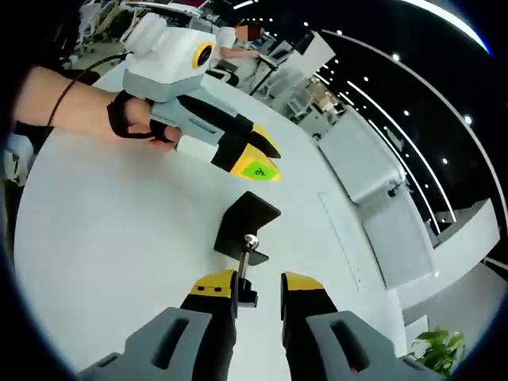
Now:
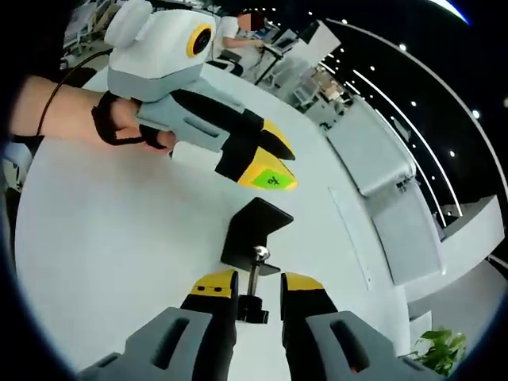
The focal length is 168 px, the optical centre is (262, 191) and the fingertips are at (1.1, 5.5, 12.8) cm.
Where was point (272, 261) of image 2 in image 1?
[261, 250]
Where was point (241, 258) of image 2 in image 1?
[233, 246]
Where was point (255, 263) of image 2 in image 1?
[246, 250]
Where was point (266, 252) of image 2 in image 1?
[256, 241]
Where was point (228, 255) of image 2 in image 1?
[221, 244]
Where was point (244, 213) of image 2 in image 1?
[236, 206]
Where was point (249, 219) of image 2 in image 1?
[240, 211]
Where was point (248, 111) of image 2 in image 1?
[240, 116]
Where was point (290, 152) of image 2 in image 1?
[276, 150]
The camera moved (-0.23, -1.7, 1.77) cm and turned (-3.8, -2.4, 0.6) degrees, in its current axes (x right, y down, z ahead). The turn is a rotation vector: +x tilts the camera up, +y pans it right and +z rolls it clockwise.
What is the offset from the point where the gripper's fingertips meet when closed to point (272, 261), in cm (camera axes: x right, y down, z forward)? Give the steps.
Match in image 1: (261, 250)
Lens distortion: too large to triangulate
Estimated depth ≈ 18.9 cm
Right of the camera ≈ 1.2 cm
Down from the camera ≈ 8.4 cm
From the fingertips = (right, down, depth) − fingertips = (1.2, 8.4, 18.9) − (1.1, 5.5, 12.8) = (0.1, 2.9, 6.1) cm
Between the fingers? no
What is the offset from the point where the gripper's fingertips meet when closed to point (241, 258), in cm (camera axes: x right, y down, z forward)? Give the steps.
Match in image 1: (233, 246)
Lens distortion: small
Without the rotation = (233, 246) rotated by (3.8, 2.4, -0.6) degrees = (241, 234)
Parallax in y = 234 − 258 = -24 px
Pixels from centre = 234 − 191 = 43 px
Depth = (focal length × move down − pixels from centre × move ahead) / parallax = (168 × (-1.7) − 43 × 1.77) / (-24) = (-285.6 − 76.11) / (-24) = -361.71 / (-24) = 15.1 cm
Right of the camera ≈ -2.0 cm
Down from the camera ≈ 6.4 cm
From the fingertips = (right, down, depth) − fingertips = (-2.0, 6.4, 15.1) − (1.1, 5.5, 12.8) = (-3.1, 0.9, 2.3) cm
Between the fingers? no
